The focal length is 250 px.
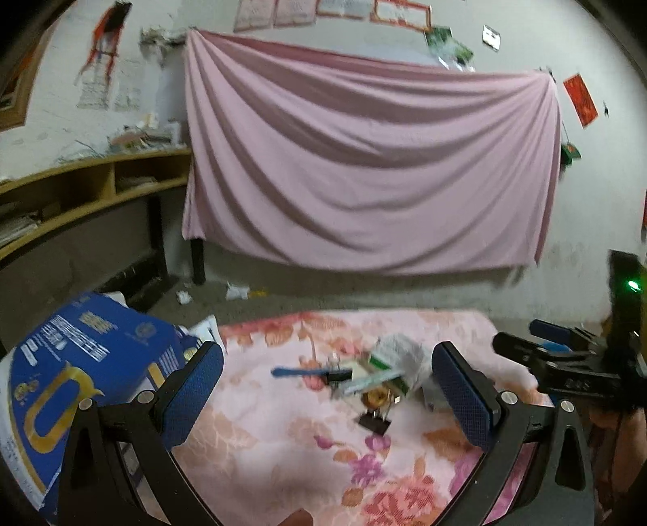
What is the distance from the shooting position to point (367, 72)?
0.743 meters

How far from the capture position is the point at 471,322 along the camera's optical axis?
321mm

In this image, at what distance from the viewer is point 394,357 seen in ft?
0.802

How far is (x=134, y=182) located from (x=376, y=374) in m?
0.953

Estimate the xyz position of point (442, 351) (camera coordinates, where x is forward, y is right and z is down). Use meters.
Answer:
(0.093, 0.050, 0.033)

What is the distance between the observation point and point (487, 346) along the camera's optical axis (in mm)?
277

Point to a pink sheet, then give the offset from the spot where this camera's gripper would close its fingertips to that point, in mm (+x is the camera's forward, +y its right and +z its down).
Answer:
(364, 162), offset (792, 160, -480)

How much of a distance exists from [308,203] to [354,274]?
421mm

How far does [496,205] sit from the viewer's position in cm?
90.8

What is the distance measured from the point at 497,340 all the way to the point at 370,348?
15.3 cm

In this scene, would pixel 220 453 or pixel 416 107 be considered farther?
pixel 416 107

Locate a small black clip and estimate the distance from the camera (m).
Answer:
(376, 421), 0.179 m

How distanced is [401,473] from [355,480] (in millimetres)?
35

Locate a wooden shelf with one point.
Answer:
(81, 186)

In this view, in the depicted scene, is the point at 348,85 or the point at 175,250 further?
the point at 175,250

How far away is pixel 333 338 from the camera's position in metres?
0.282

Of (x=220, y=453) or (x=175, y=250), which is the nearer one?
(x=220, y=453)

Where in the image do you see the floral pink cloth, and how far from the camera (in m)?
(283, 425), 0.164 m

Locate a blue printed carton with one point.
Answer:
(77, 372)

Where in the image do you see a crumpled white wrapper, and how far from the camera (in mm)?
(404,348), 249 mm

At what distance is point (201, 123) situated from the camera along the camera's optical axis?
2.629 ft

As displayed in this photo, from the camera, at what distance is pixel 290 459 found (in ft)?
0.450

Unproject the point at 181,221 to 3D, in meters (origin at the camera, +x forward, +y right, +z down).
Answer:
(1.119, -0.744, -0.267)
